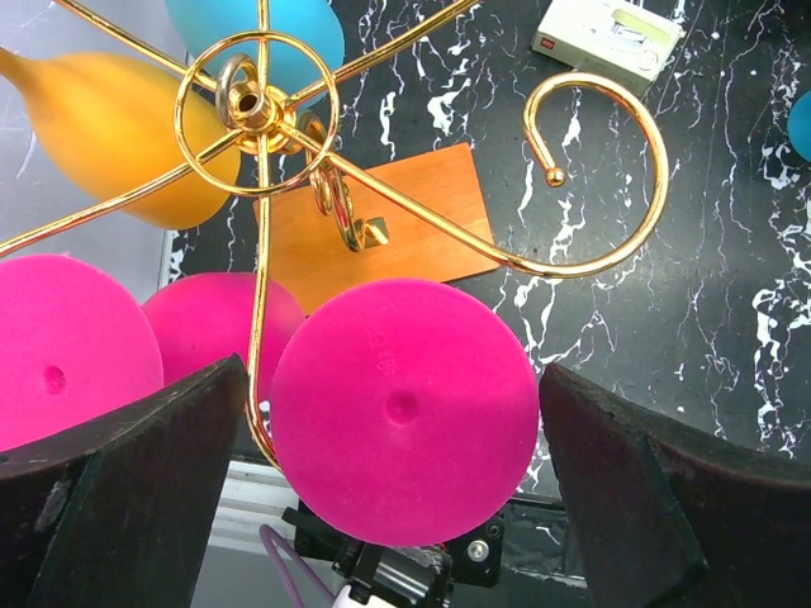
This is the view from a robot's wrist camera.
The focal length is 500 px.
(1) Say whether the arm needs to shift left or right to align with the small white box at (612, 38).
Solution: right
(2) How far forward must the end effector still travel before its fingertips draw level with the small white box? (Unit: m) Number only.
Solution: 0.373
